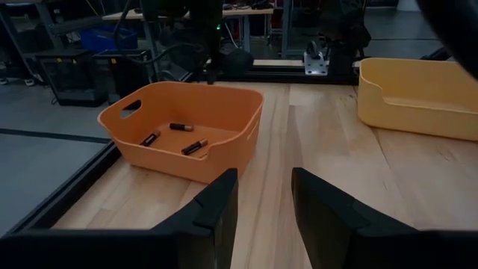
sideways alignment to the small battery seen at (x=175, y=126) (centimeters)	12.4 to the left
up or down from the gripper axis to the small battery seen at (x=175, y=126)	down
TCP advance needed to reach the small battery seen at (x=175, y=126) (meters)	0.300
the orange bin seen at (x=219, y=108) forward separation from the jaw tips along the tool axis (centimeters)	27.6
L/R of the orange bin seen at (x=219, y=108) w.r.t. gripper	left
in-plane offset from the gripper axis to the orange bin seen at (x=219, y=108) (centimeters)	4.4 to the left, 3.3 down
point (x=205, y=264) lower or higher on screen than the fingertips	lower
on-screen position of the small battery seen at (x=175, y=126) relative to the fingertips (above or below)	above
